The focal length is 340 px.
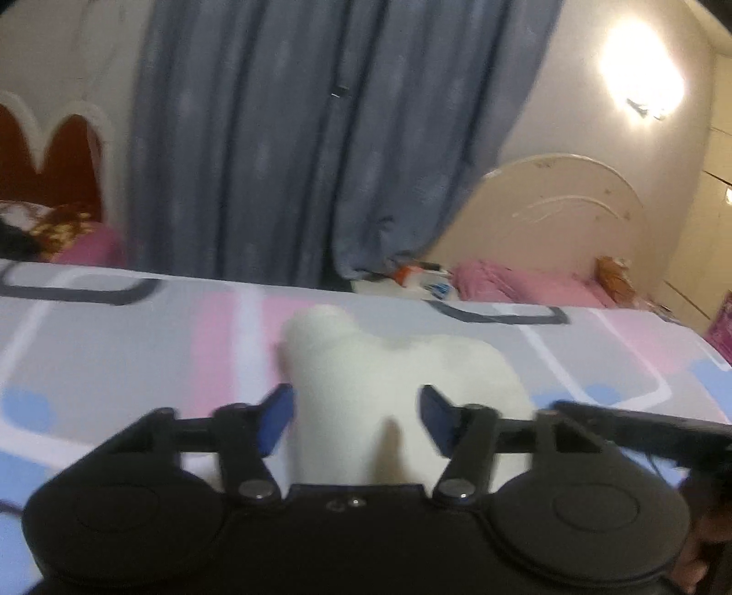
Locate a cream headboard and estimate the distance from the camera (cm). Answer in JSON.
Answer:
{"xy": [562, 219], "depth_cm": 136.2}

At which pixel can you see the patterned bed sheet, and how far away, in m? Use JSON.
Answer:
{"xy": [137, 347], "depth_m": 0.235}

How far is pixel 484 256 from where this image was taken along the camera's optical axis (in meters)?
1.391

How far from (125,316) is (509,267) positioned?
151.0 centimetres

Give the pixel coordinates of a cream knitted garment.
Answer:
[389,366]

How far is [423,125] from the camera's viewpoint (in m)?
0.998

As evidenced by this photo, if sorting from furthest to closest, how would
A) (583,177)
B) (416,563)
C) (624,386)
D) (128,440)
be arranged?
(583,177), (624,386), (128,440), (416,563)

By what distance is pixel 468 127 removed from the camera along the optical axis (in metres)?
1.035

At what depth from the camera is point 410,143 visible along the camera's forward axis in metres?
1.016

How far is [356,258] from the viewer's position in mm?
1189

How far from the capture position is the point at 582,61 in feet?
3.116

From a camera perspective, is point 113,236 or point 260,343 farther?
point 113,236

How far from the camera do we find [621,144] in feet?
3.906

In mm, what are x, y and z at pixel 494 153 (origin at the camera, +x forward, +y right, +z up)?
(1063, 496, 563)

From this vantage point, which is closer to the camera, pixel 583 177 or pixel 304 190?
pixel 304 190

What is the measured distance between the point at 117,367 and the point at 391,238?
1028 mm

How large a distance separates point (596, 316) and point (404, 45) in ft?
3.205

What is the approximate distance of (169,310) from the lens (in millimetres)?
286

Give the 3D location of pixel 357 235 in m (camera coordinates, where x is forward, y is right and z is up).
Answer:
(1.162, 0.002, 0.259)

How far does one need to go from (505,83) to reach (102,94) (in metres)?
1.426
